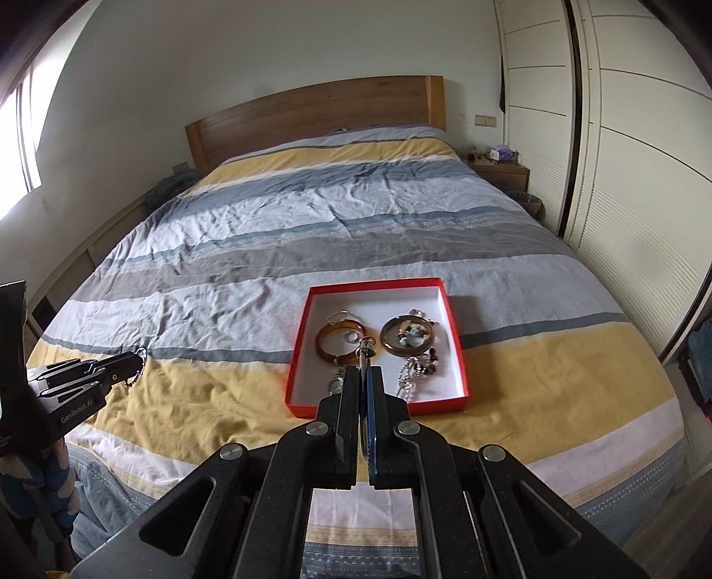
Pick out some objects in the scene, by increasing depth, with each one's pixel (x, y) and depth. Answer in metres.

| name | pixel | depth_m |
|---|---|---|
| brown bangle | [394, 350] | 0.352 |
| brown bangle | [350, 357] | 0.356 |
| red box | [373, 303] | 0.436 |
| trash bin | [532, 204] | 1.365 |
| wooden nightstand | [505, 177] | 1.436 |
| wooden headboard | [322, 109] | 1.466 |

